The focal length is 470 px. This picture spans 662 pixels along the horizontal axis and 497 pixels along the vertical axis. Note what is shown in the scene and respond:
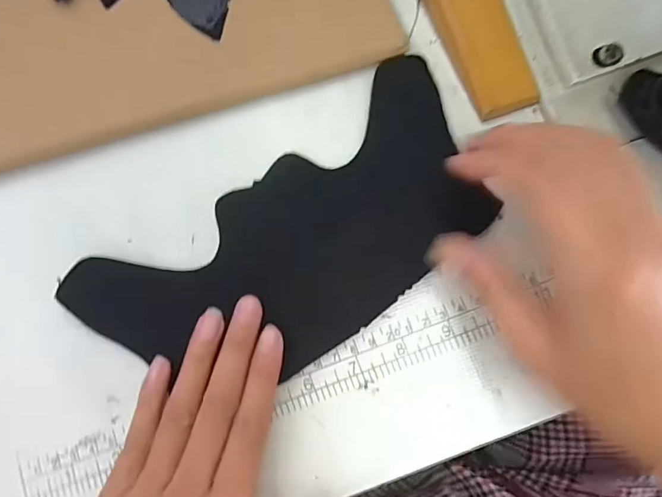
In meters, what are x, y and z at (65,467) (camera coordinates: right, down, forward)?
(-0.131, 0.108, 0.224)

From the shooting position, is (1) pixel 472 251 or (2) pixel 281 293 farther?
(2) pixel 281 293

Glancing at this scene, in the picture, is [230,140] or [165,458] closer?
[165,458]

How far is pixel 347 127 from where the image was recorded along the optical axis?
0.26 metres

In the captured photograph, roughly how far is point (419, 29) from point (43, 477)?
0.31 m

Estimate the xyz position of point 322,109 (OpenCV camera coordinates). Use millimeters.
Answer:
(-6, -78, 267)

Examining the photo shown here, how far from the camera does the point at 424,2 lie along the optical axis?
0.924ft

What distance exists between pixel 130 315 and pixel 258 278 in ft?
0.22

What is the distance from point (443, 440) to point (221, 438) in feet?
0.35

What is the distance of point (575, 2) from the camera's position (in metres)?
0.26

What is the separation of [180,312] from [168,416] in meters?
0.05

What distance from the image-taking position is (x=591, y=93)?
26.7 cm

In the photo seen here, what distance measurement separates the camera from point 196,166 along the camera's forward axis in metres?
0.25

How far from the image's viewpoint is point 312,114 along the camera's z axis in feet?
0.87

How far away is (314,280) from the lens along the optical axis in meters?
0.25

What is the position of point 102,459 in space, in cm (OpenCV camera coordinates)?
(-11.3, 10.5, 22.6)

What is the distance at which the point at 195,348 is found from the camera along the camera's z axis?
22.6 cm

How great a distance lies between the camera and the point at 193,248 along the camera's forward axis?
248mm

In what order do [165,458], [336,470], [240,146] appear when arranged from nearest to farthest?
[165,458], [336,470], [240,146]

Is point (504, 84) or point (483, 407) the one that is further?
point (504, 84)

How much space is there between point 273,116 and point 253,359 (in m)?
0.13

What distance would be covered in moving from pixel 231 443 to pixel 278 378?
0.118 ft

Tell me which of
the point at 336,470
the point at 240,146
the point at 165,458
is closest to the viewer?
the point at 165,458
